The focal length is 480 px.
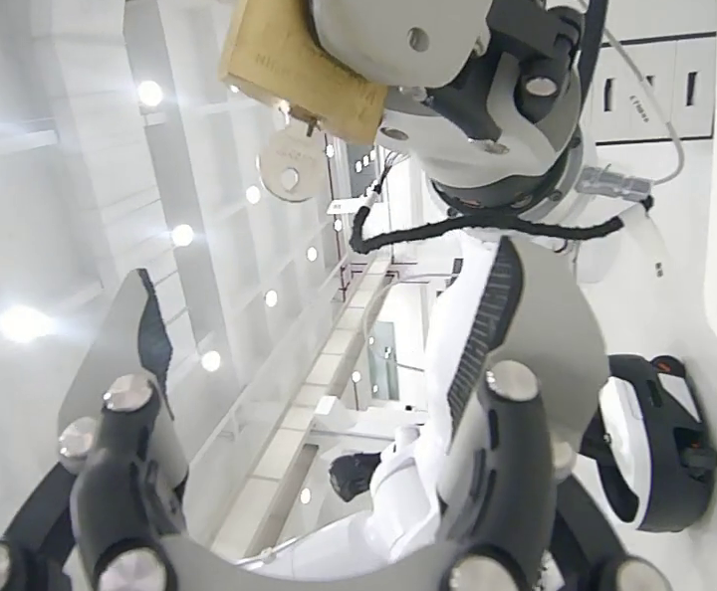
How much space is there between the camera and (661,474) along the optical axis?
1.49 metres

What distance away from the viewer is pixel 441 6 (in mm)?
122

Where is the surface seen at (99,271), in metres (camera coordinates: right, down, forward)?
(-2.191, -0.207, 3.861)

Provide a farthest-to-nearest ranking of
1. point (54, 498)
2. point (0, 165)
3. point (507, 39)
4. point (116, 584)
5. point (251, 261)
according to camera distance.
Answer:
point (251, 261)
point (0, 165)
point (507, 39)
point (54, 498)
point (116, 584)

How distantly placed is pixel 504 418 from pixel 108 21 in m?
4.77

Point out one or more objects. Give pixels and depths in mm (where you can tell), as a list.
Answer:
- key (285, 165)
- lock (295, 53): 126 mm

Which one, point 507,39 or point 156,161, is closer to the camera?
point 507,39

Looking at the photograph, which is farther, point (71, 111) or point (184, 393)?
point (184, 393)

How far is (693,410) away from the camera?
1610 millimetres

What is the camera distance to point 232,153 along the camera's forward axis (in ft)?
19.05

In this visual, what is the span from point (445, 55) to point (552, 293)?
6.8 cm

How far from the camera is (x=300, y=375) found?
6640 millimetres

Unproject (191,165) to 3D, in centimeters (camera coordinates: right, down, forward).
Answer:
(-174.3, -141.0, 492.9)

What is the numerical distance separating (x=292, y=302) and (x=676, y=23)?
562.0 cm

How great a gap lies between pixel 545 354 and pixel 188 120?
17.769 feet

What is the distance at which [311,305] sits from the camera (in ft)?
23.25

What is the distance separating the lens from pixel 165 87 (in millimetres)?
4519

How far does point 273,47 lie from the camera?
0.402 feet
